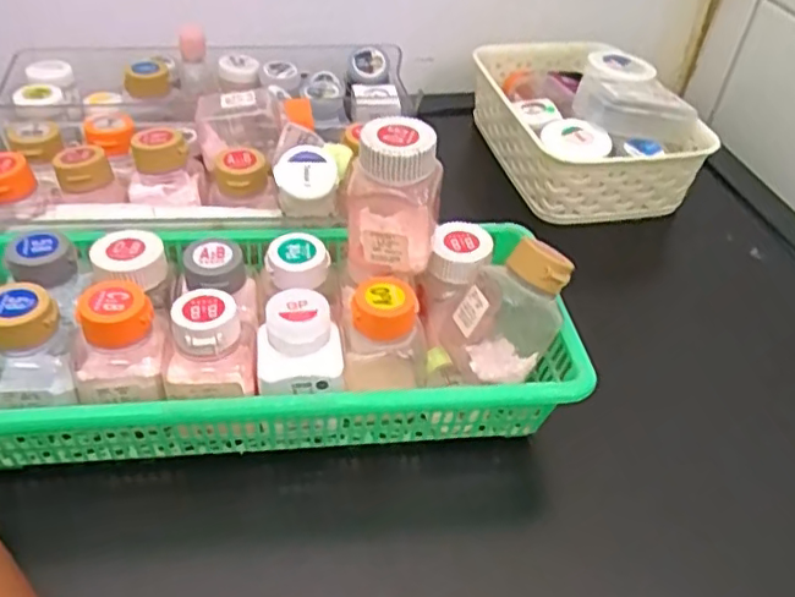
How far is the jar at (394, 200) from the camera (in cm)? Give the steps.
Opposite edges: (394, 116), (394, 275)
True size: about 7.7 cm
Size in the image = 275 - 116 = 159 px
Focal length: about 710 px
Distance from the camera = focal length * true size / size in the image = 710 * 7.7 / 159 = 34.4 cm
